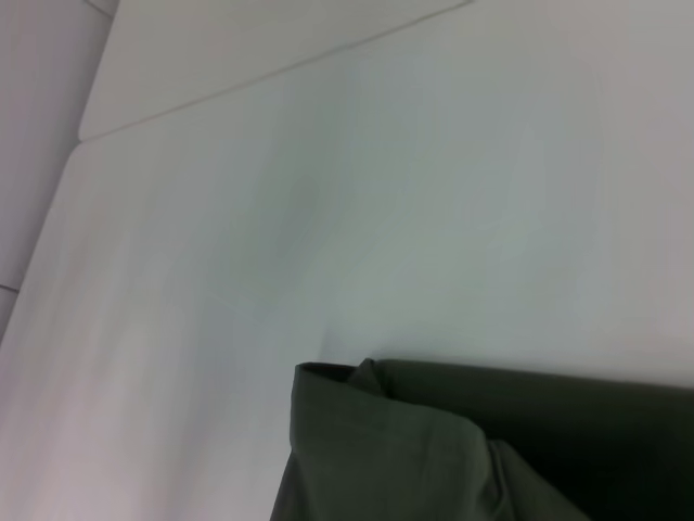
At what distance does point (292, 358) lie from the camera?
0.42 metres

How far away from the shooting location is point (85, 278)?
0.71 meters

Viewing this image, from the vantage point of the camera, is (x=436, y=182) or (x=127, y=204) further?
(x=127, y=204)

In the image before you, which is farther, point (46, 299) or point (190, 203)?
point (46, 299)

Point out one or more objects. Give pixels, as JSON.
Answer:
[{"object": "shirt", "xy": [455, 457]}]

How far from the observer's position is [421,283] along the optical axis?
14.53 inches

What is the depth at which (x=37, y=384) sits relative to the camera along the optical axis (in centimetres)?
69.5

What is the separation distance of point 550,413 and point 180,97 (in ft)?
1.77

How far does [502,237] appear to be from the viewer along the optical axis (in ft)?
1.12

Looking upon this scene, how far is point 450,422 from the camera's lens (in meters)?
0.32

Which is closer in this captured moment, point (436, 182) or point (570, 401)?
point (570, 401)

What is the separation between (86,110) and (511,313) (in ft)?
2.45

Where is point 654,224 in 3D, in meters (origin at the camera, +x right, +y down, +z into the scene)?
(0.131, -0.016, 0.290)

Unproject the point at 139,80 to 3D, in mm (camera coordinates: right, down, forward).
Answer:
(-257, -216, 792)

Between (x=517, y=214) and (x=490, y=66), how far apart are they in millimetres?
102

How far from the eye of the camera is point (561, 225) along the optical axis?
1.055 ft

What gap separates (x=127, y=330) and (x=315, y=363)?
0.27 m

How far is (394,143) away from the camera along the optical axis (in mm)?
424
